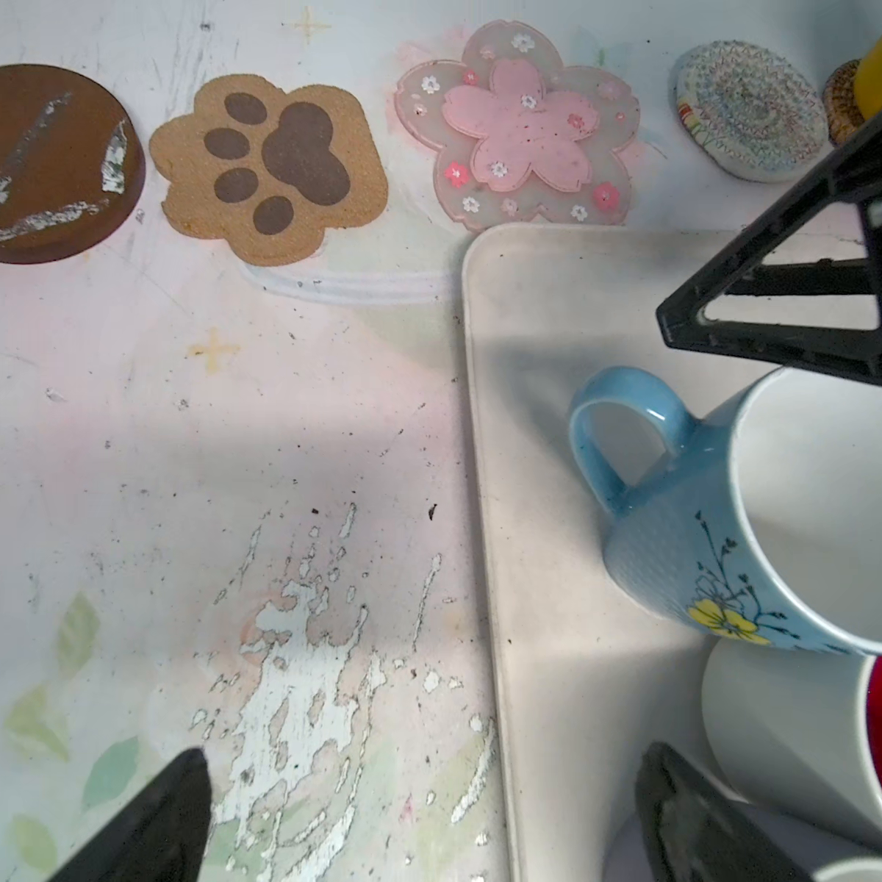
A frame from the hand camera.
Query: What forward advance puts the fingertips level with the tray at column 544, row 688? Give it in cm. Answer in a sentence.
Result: For the fingertips to be even with the tray at column 544, row 688, the arm must advance 9.5 cm.
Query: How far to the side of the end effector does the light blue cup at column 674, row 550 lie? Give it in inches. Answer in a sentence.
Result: The side offset from the fingertips to the light blue cup at column 674, row 550 works out to 3.5 in to the right.
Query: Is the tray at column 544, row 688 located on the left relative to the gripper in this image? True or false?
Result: False
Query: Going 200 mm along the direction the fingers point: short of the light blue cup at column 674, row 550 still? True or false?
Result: False
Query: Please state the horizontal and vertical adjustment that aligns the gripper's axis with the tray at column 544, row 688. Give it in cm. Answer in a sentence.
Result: To line the gripper up with the tray at column 544, row 688 in its own frame, it should move 5.6 cm to the right and 8.8 cm down.
